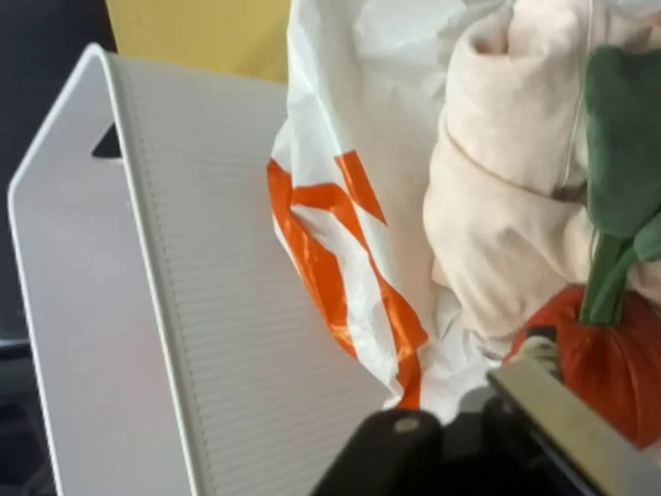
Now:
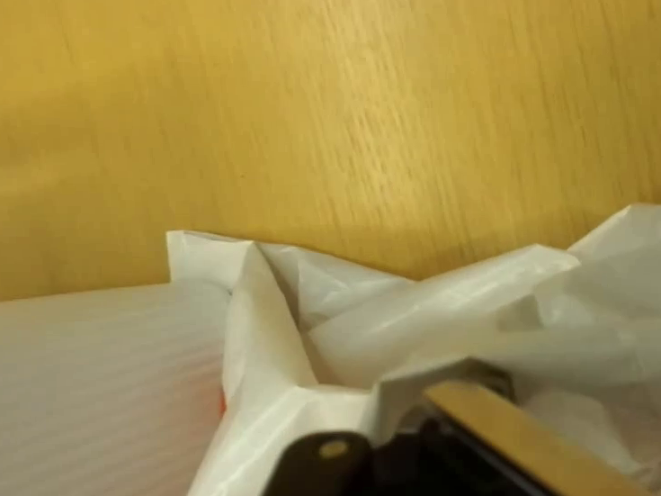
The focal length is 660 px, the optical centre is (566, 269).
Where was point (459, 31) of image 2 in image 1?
out of view
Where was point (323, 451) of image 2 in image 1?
on the gripper
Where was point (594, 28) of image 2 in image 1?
out of view
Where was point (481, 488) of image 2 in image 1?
on the gripper
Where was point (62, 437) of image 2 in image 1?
[260, 123]
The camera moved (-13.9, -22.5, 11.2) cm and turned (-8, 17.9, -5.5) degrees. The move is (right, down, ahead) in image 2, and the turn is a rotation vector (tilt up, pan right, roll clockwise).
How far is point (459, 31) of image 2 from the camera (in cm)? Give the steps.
Match in image 1: out of view, so can't triangulate
Estimated depth ≈ 23.1 cm
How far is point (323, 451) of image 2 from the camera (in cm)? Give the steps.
Match in image 1: it moves with the camera, so can't triangulate
Estimated depth ≈ 10.2 cm
